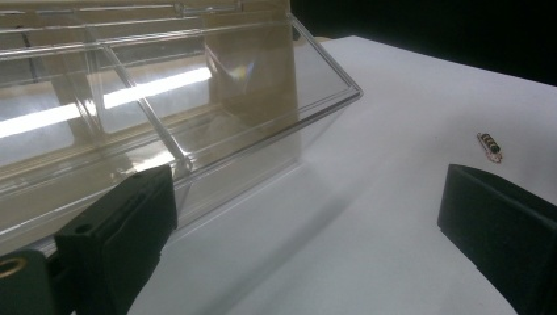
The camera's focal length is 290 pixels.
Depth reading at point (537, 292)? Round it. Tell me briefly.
6 cm.

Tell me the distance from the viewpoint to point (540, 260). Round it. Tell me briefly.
Somewhere near 6 cm.

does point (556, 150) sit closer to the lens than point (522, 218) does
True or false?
False.

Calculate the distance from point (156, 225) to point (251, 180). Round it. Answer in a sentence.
It's about 15 cm.

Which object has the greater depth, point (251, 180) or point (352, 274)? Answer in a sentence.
It would be point (251, 180).

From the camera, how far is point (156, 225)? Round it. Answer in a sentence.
Its depth is about 8 cm.

